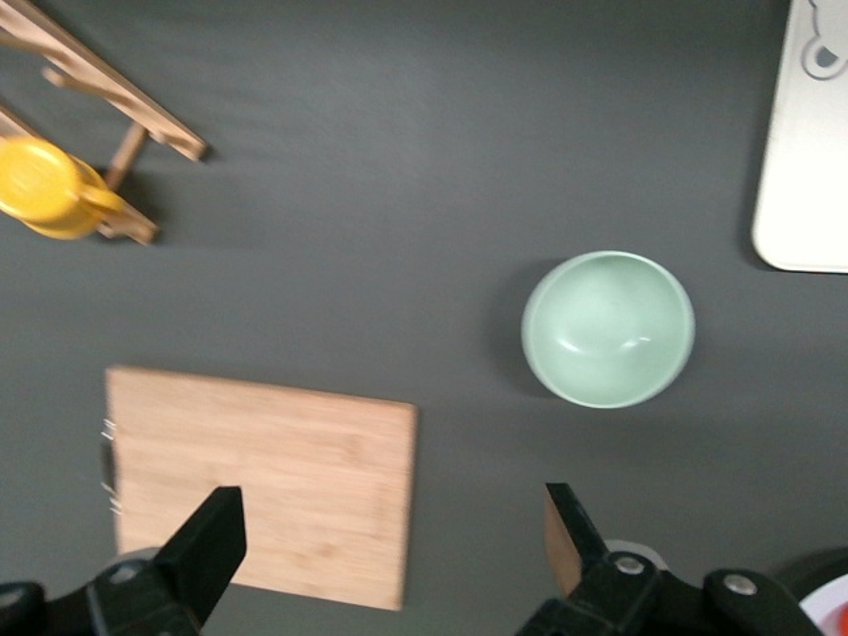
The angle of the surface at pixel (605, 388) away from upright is 31°.
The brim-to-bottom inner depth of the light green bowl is 4.7 cm.
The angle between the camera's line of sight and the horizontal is 76°.
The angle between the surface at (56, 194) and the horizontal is 26°.
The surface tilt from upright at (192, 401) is 89°.
